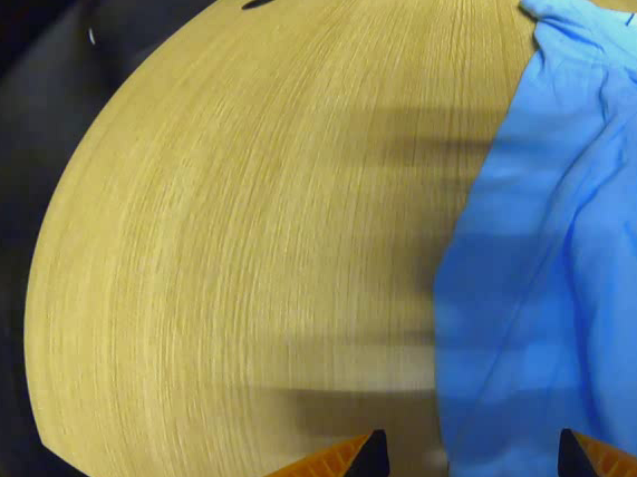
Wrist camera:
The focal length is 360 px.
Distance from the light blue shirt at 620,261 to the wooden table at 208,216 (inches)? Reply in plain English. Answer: Measured in 3D, the distance from the wooden table at 208,216 to the light blue shirt at 620,261 is 10.9 in.
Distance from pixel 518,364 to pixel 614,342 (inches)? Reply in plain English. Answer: Measured in 3D, the distance from pixel 614,342 to pixel 518,364 is 2.3 in.
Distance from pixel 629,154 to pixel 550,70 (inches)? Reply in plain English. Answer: Measured in 3D, the distance from pixel 550,70 to pixel 629,154 is 4.6 in.
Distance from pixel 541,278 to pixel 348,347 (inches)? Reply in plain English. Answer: Measured in 3D, the distance from pixel 348,347 to pixel 541,278 is 4.6 in.
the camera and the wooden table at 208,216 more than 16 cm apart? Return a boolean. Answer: True
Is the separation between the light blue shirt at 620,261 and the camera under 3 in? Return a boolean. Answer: False
